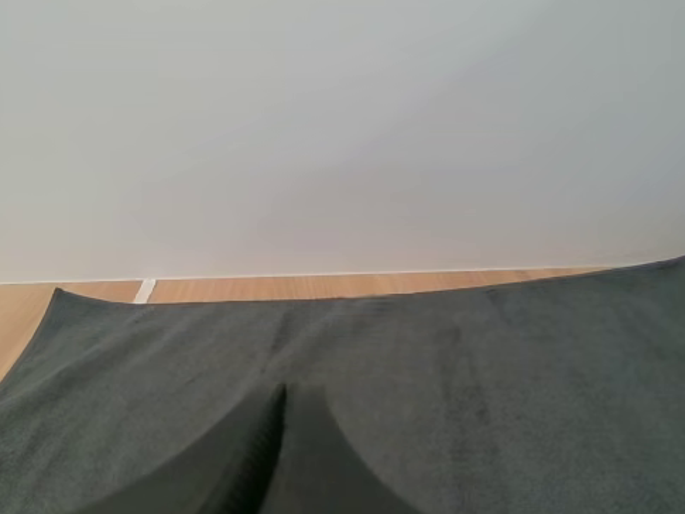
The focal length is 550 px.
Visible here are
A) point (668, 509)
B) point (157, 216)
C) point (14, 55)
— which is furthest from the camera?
point (157, 216)

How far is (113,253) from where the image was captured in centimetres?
48.2

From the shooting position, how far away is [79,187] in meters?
0.454

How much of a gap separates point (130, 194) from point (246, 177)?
0.321 feet

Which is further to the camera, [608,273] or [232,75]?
[608,273]

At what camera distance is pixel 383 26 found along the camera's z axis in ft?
1.332

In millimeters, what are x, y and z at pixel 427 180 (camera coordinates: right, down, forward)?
(71, -65, 464)

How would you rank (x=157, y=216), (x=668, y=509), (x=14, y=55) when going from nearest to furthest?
(x=668, y=509), (x=14, y=55), (x=157, y=216)

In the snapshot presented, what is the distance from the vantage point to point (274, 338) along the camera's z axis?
1.325 ft

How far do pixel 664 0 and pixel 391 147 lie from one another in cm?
22.8

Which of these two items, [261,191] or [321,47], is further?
[261,191]

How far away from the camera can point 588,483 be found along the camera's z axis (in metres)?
0.281

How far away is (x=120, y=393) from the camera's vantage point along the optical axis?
0.351 metres

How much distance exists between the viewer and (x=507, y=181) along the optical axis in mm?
468

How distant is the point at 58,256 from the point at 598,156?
1.550 ft

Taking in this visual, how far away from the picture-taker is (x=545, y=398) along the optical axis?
0.341m

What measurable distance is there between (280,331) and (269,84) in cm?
18.9

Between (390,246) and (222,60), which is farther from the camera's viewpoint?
(390,246)

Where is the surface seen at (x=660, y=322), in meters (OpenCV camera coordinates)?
(0.246, 0.051, 0.418)

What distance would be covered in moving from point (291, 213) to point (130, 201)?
5.30 inches

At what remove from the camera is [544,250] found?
19.67 inches

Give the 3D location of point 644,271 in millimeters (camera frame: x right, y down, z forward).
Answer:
(276, 13, 495)

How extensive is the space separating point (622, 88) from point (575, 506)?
32.6 cm
